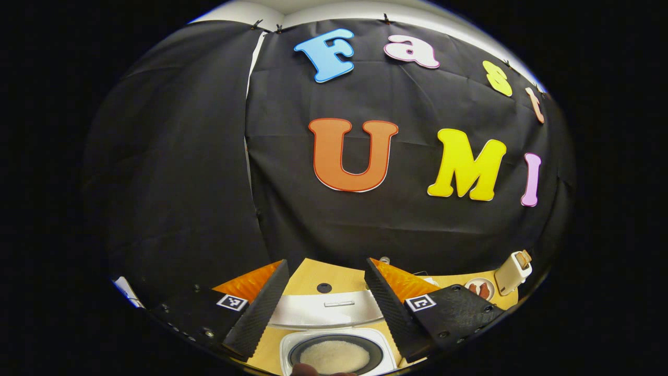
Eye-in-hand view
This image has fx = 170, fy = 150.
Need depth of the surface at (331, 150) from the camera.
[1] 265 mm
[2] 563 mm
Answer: [2] 563 mm
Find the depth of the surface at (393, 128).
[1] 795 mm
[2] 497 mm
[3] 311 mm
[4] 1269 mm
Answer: [2] 497 mm
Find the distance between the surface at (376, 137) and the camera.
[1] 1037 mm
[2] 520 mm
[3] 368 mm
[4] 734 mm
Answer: [2] 520 mm
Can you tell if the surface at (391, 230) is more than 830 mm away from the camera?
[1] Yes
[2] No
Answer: [2] No
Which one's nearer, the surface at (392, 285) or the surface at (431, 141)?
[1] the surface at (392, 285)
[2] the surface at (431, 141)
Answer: [1] the surface at (392, 285)
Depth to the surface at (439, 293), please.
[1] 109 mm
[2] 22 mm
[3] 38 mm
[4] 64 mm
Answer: [4] 64 mm
